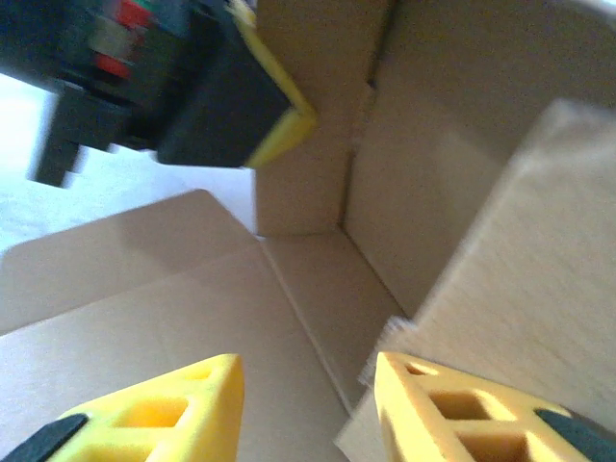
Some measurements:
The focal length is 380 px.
lens-to-point (584, 381) distance: 6 cm
point (516, 298) vs point (416, 247) nearer: Point (516, 298)
point (24, 144) vs point (379, 335) farther: Point (24, 144)
further back: point (472, 329) or point (69, 100): Point (69, 100)
direct distance point (69, 100)–point (584, 381): 13 cm
